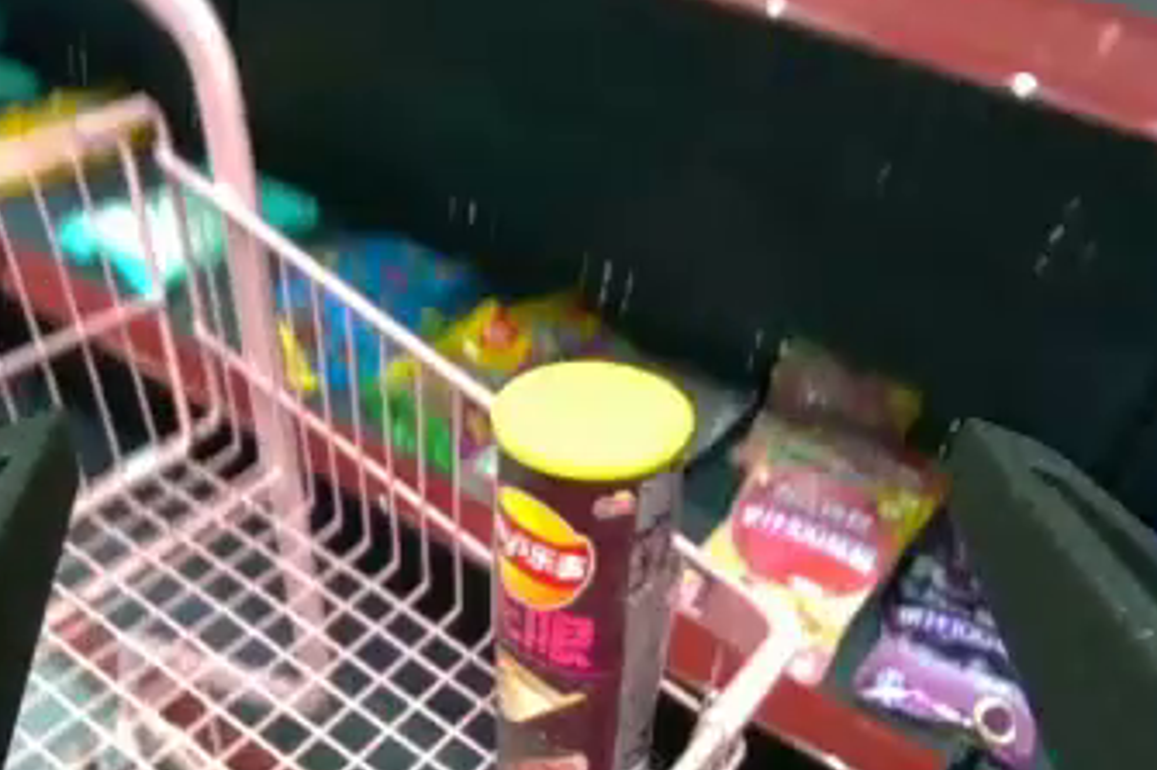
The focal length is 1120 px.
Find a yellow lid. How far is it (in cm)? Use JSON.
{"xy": [592, 419], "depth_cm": 38.8}
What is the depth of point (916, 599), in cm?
75.4
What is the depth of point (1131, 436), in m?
0.807
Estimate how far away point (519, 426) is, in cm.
38.3
